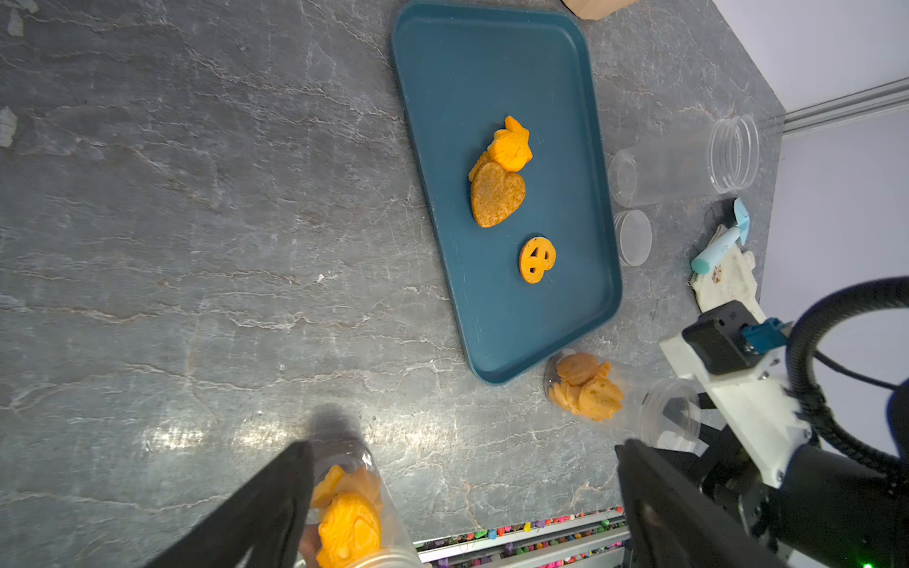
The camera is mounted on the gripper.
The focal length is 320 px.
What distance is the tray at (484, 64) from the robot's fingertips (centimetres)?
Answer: 29.8 cm
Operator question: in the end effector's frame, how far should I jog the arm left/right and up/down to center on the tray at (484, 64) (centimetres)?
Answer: right: 2.4 cm, then up: 12.1 cm
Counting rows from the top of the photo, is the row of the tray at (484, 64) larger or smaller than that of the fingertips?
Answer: smaller
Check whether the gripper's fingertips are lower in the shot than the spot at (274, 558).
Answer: no
